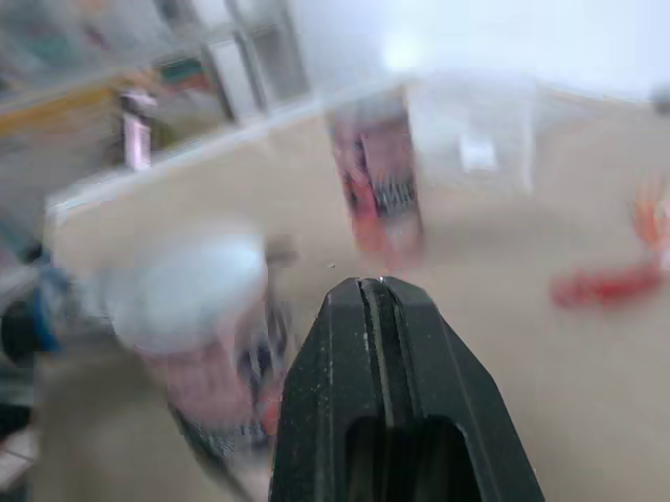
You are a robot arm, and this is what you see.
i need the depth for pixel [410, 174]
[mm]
334 mm
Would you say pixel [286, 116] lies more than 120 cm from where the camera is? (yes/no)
no
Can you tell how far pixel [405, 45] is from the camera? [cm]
87.9 cm
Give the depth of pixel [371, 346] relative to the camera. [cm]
6.7 cm
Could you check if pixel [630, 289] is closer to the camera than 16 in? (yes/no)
yes
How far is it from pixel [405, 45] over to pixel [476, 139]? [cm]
44.2 cm
